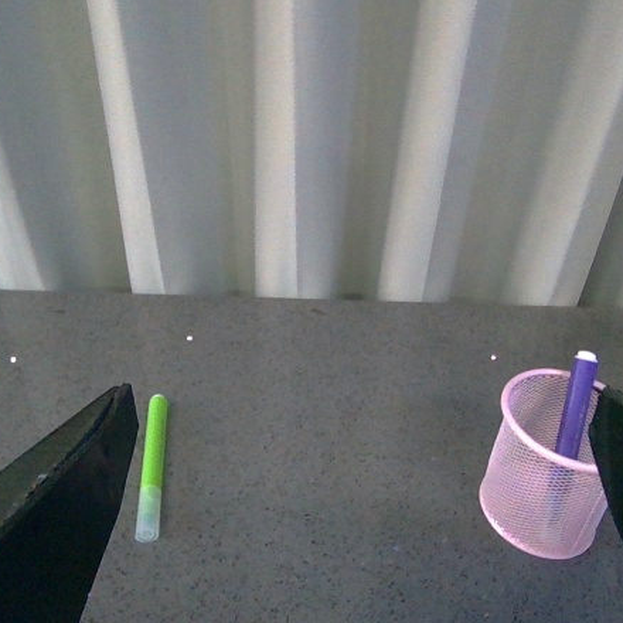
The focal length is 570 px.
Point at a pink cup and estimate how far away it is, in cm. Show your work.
Position in the image: (548, 510)
Edge pixels: (509, 382), (559, 558)
Size in pixels = √((559 − 509)² + (558 − 382)²) = 183 px
Real size ≈ 12.5 cm
Depth = focal length × real size ÷ size in pixels = 570 × 12.5 ÷ 183 = 38.9 cm
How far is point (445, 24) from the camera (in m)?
0.494
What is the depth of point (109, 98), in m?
0.524
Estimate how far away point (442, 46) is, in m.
0.505
